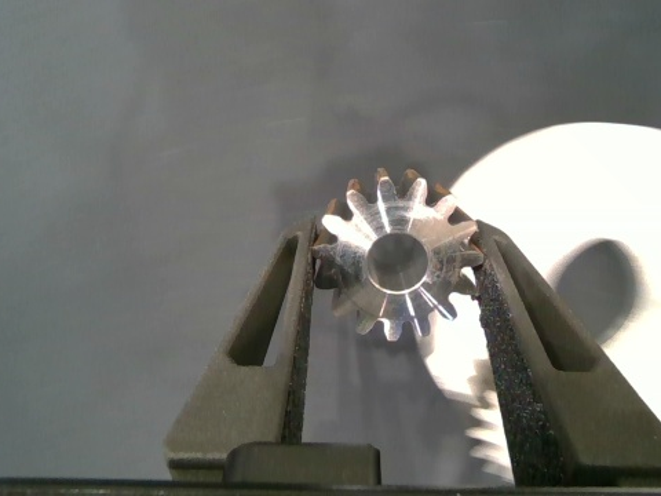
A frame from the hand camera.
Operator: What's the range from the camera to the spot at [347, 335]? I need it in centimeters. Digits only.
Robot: 18.7
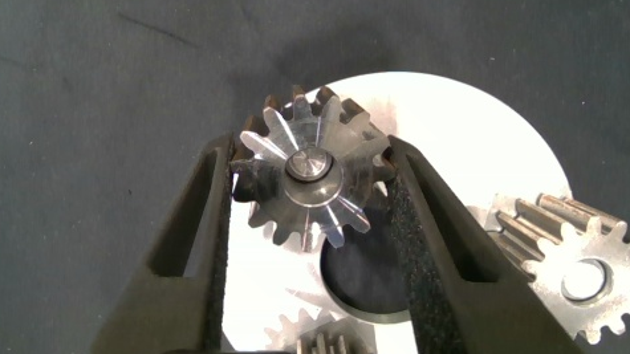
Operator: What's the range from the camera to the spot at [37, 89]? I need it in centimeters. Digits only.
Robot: 15.0
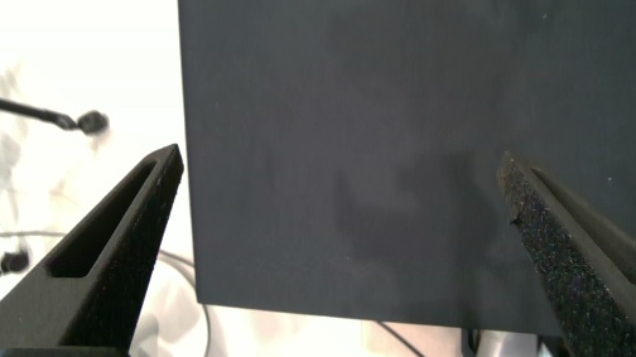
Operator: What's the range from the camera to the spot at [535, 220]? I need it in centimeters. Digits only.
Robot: 10.5
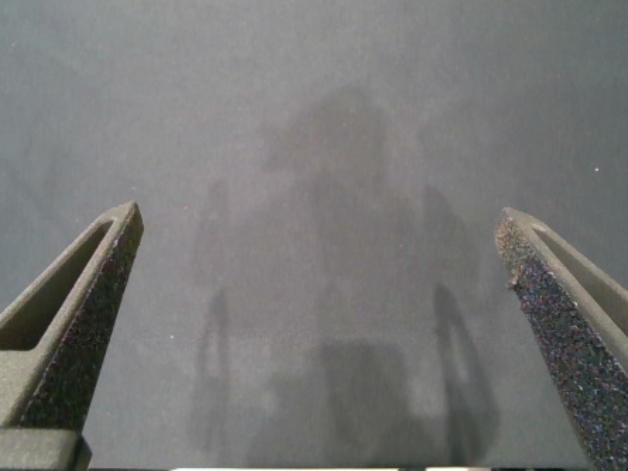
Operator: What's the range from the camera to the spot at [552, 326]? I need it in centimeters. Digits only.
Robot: 10.2
